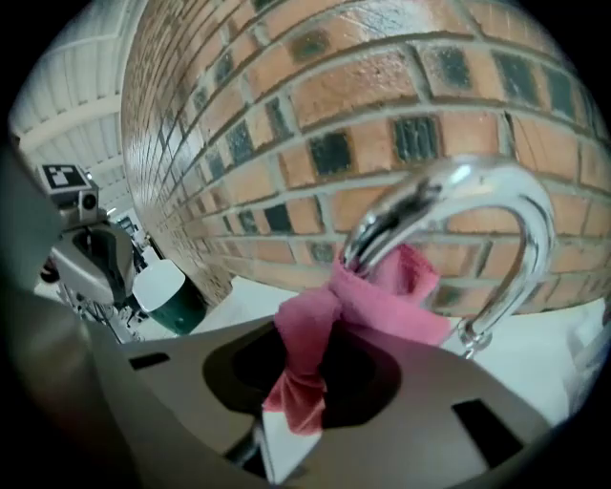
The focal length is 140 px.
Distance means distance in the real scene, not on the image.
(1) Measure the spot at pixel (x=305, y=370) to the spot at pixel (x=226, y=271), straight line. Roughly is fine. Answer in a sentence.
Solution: The direct distance between the spot at pixel (x=305, y=370) and the spot at pixel (x=226, y=271) works out to 47 centimetres.
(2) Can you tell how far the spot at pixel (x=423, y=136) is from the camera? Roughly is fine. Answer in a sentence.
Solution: The spot at pixel (x=423, y=136) appears at a camera distance of 8 centimetres.
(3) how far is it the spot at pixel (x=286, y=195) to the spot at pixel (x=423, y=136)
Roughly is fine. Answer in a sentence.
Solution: From the spot at pixel (x=286, y=195) to the spot at pixel (x=423, y=136) it is 16 centimetres.
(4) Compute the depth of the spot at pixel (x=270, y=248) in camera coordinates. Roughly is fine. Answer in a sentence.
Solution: Judging by eye, the spot at pixel (x=270, y=248) is 26 centimetres from the camera.
